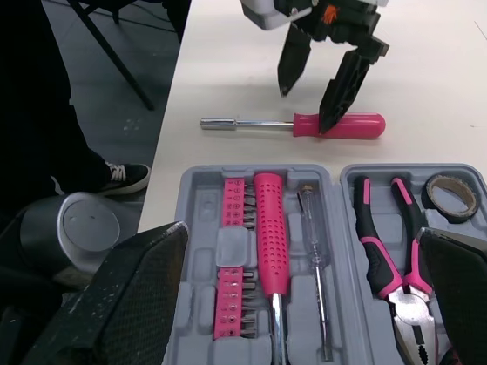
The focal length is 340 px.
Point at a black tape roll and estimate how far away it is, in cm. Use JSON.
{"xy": [456, 185], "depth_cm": 28.5}
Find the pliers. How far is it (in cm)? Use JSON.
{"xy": [407, 292], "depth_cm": 23.1}
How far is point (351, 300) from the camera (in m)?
0.223
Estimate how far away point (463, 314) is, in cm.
7.8
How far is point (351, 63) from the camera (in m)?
0.277
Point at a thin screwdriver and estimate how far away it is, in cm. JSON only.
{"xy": [355, 125], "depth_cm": 32.0}
